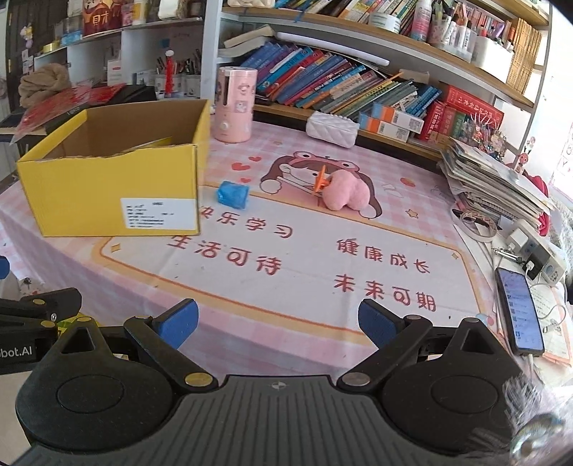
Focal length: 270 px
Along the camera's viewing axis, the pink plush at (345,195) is 376 millimeters out.
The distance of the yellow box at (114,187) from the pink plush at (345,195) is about 303 millimeters.
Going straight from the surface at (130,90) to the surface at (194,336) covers 837 millimeters.
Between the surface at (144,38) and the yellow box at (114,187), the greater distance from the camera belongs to the surface at (144,38).
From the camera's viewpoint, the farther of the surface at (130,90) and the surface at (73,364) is the surface at (130,90).
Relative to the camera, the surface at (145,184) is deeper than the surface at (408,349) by 185 millimeters.
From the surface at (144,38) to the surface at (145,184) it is 935 millimeters.
